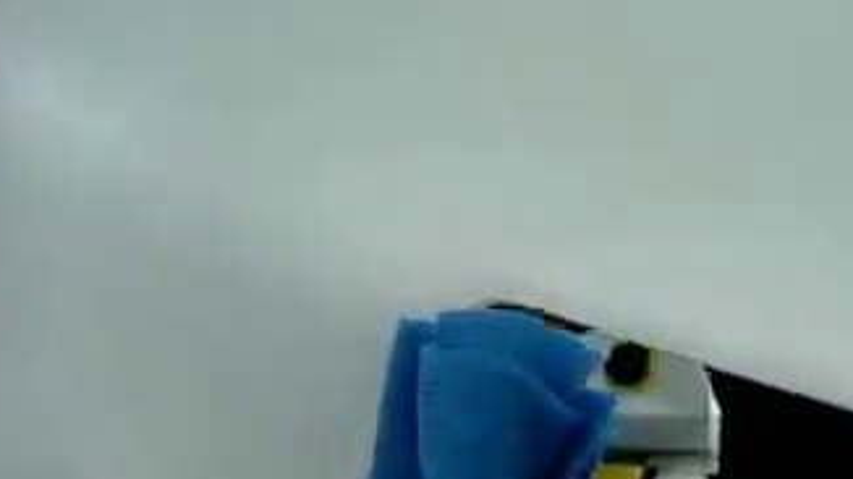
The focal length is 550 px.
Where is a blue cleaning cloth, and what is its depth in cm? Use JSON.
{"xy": [490, 417], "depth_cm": 10.2}
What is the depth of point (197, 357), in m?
0.17
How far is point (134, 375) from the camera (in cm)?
18.0
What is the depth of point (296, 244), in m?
0.17
